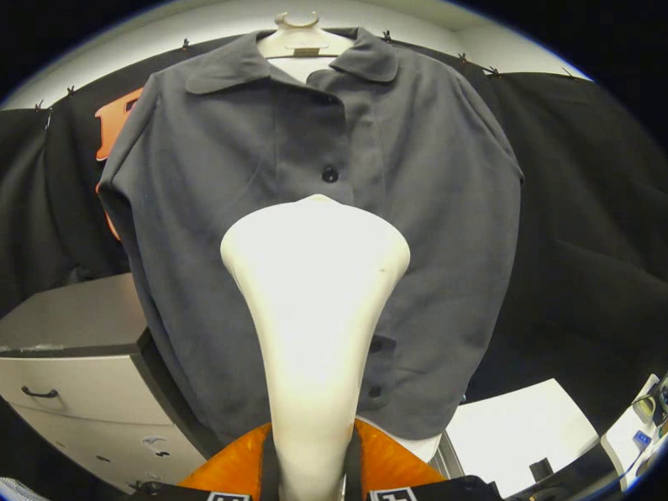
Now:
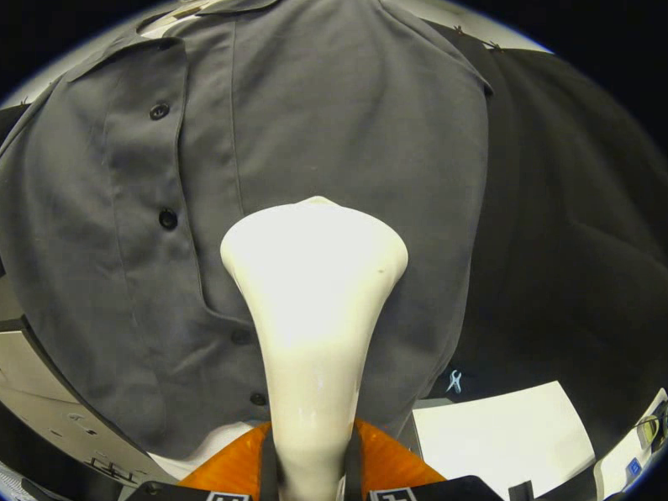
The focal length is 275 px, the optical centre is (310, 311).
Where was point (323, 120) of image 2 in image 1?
[438, 209]
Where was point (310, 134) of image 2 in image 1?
[431, 218]
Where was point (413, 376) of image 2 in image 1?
[470, 366]
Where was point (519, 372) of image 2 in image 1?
[518, 373]
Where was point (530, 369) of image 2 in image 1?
[527, 369]
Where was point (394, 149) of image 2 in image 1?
[473, 230]
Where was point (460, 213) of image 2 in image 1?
[502, 267]
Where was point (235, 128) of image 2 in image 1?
[389, 207]
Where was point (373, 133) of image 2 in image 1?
[463, 220]
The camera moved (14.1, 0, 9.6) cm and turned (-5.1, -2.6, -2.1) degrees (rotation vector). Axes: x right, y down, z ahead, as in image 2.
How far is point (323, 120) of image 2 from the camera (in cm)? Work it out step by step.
Match in image 1: (438, 209)
Lens distortion: too large to triangulate
Depth ≈ 13.2 cm
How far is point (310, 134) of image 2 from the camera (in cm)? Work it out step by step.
Match in image 1: (431, 218)
Lens distortion: too large to triangulate
Depth ≈ 13.8 cm
